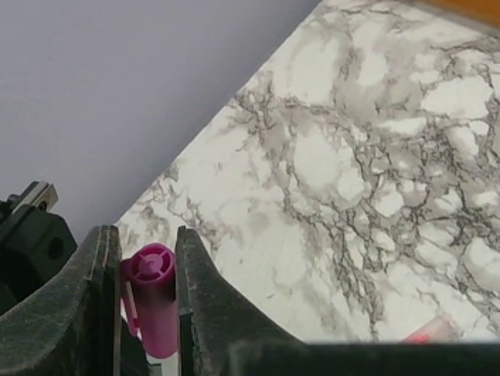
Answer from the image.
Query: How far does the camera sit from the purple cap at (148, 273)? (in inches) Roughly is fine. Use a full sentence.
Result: The camera sees the purple cap at (148, 273) at a depth of 5 inches.
